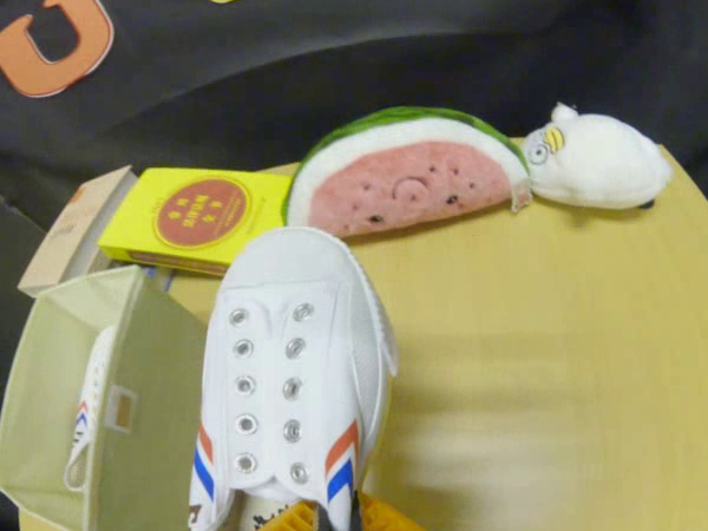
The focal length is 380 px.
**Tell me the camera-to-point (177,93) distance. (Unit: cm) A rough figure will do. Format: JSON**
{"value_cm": 54}

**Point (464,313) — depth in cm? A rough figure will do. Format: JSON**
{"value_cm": 38}

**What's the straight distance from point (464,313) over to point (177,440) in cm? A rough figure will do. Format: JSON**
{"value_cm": 33}

